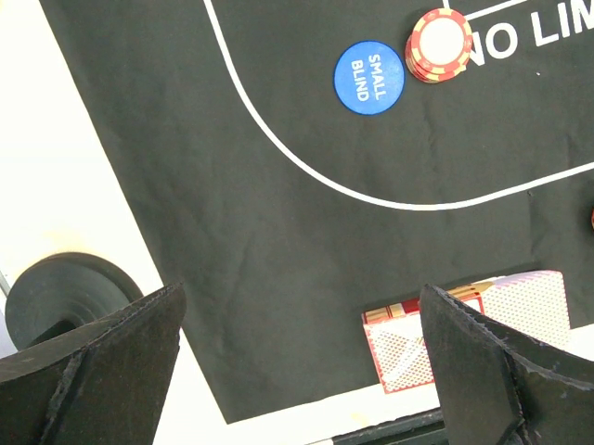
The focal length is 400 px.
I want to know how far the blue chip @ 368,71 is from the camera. 275 mm.
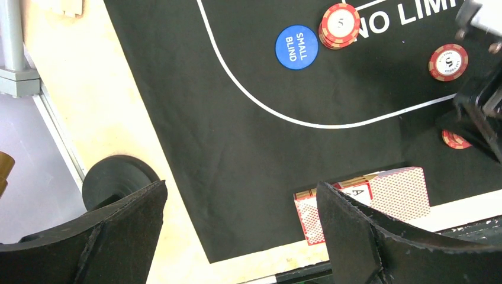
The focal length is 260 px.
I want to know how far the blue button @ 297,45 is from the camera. 287 mm.
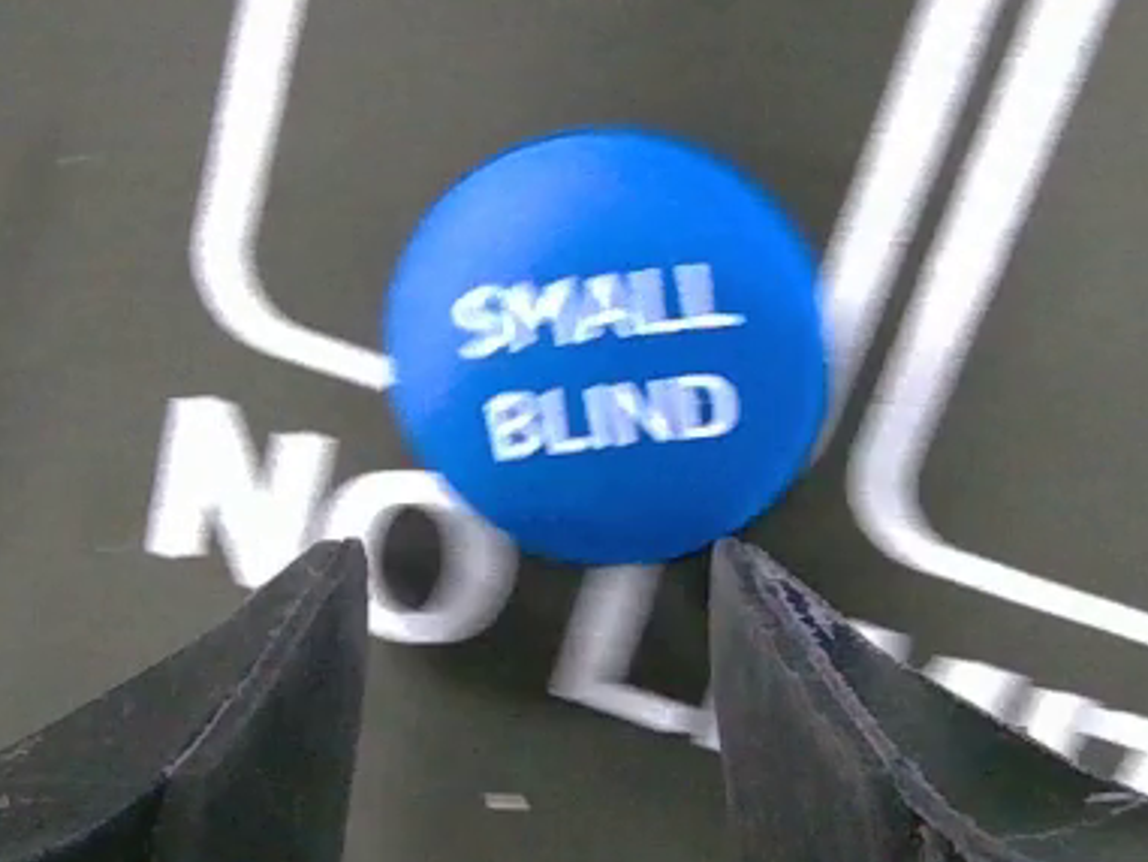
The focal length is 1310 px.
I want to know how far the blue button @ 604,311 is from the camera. 127 mm.
